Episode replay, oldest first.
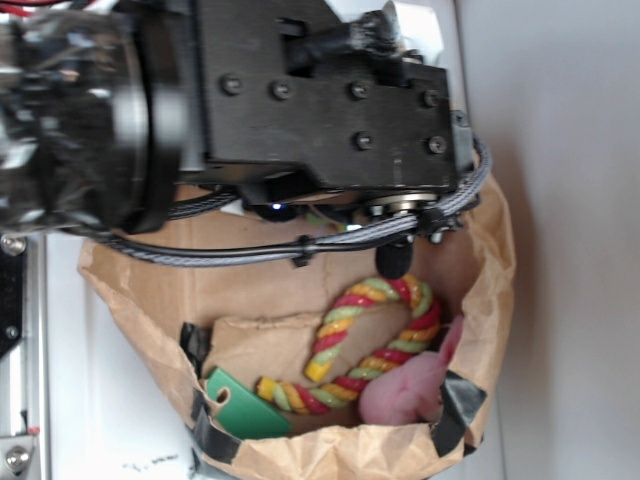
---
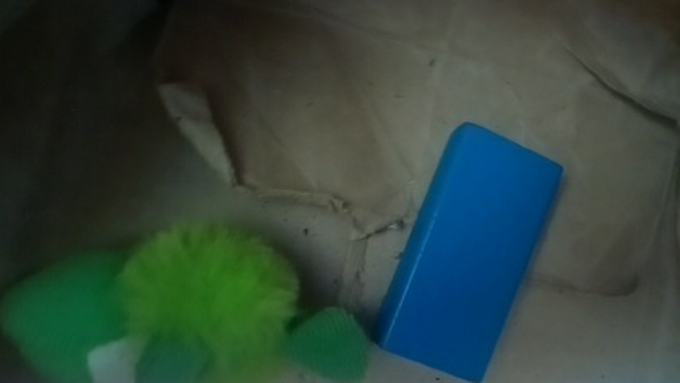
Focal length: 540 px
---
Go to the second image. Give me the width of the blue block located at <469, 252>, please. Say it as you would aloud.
Three centimetres
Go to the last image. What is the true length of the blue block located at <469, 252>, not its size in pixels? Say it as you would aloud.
Six centimetres
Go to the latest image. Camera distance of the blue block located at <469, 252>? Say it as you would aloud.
Fourteen centimetres
